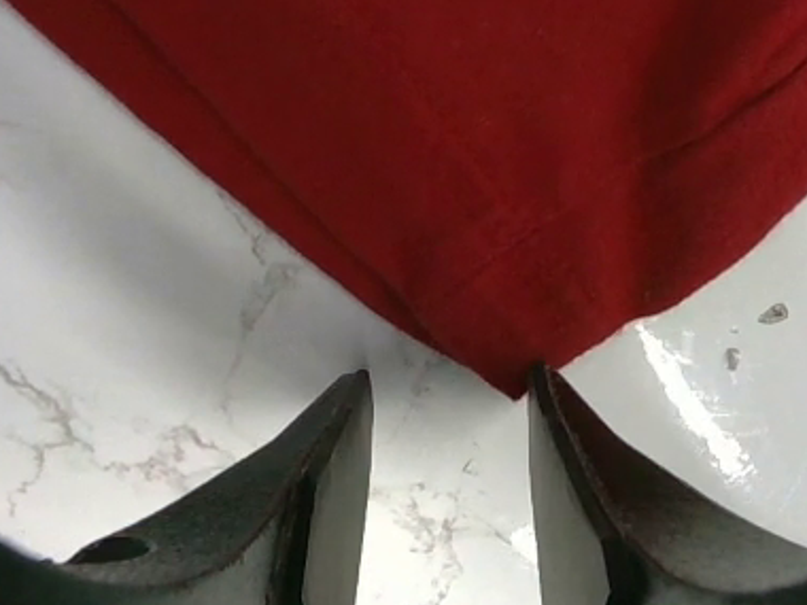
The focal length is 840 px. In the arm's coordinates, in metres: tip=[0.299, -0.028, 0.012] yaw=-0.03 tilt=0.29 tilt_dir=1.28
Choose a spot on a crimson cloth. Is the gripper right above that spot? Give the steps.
Crimson cloth: at (521, 41)
Spot straight below the gripper: (445, 375)
Offset right in the image: about 0.011 m
Offset up in the image: about 0.063 m
Image right, in the arm's axes = (cos(yaw), sin(yaw)) = (cos(-0.03), sin(-0.03)) = (1.000, -0.030)
Image up, in the arm's axes = (-sin(yaw), cos(yaw)) = (0.030, 1.000)
Move = offset right * image right + offset up * image up = 0.011 * (1.000, -0.030) + 0.063 * (0.030, 1.000) = (0.013, 0.063) m
New position = tip + move = (0.299, -0.028) + (0.013, 0.063) = (0.312, 0.035) m
Length of the move = sqrt(0.013^2 + 0.063^2) = 0.064 m
Lined up (within 0.02 m)? 0.064 >= 0.02, so no
